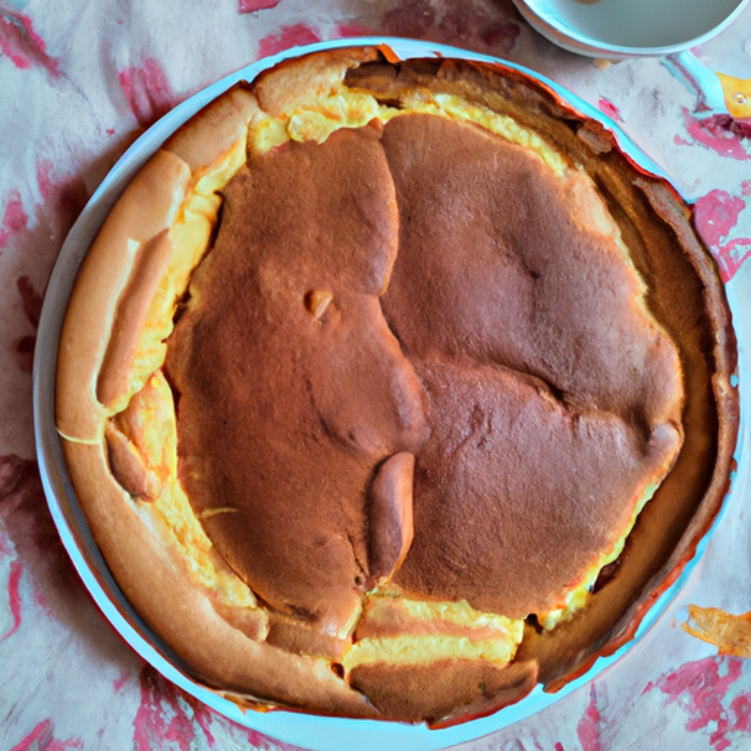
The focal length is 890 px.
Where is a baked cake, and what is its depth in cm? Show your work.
Location: (398, 389)
Opposite edges: (63, 430), (732, 348)
Apparent size = √((732 - 63)² + (430 - 348)²) = 674 px
True size ≈ 24.8 cm
Depth = focal length · true size / apparent size = 890 · 24.8 / 674 = 32.7 cm
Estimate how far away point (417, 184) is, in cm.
31.8
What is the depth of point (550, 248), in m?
0.317
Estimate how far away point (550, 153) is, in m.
0.335
